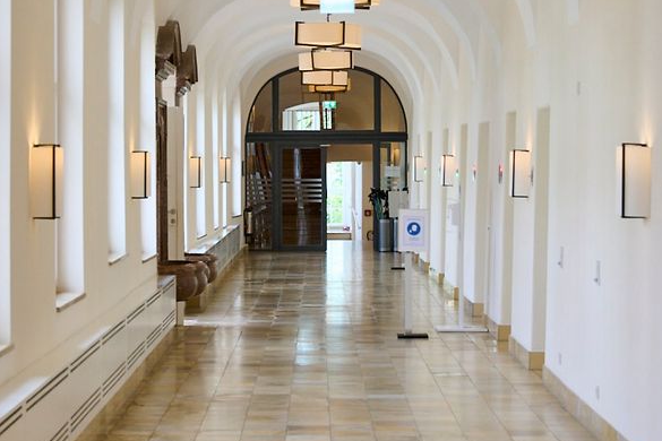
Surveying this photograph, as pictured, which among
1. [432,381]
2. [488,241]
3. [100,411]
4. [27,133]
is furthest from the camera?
[488,241]

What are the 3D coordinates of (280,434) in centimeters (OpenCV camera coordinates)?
(-37, 155, 931)

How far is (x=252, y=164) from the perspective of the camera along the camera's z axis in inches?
1239

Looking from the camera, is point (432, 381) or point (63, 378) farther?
point (432, 381)

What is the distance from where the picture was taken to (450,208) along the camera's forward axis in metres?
17.4

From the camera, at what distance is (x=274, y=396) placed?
35.8ft

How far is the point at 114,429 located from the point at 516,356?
4.97 metres

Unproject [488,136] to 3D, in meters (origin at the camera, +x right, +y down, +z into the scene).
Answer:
(2.03, -1.09, 16.75)

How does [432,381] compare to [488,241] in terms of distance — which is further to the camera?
[488,241]

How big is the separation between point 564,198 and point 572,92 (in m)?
0.90

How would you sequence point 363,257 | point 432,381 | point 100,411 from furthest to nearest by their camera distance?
point 363,257 → point 432,381 → point 100,411

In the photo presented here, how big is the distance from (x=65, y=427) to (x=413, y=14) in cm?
1420

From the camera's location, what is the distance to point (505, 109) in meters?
14.2

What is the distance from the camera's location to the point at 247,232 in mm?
30780

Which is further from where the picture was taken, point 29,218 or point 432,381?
point 432,381

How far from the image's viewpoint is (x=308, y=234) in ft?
102

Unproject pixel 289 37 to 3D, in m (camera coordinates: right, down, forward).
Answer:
(-0.86, -3.75, 26.38)

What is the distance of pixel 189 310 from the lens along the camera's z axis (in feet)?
57.3

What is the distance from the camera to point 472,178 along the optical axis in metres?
17.7

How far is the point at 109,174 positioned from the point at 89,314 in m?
2.05

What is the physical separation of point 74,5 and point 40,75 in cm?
165

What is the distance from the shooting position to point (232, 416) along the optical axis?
392 inches

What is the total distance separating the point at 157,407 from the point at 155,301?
207 centimetres
